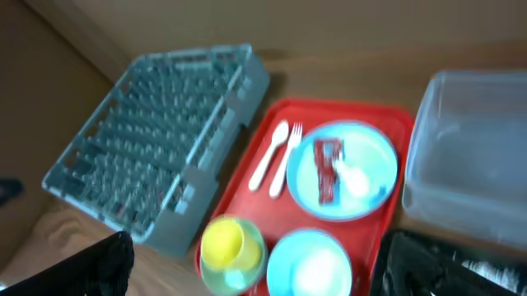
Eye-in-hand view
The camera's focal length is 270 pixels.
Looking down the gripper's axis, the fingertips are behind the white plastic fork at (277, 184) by 360 mm.
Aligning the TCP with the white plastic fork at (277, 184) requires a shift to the right.
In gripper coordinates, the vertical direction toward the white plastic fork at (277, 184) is down.
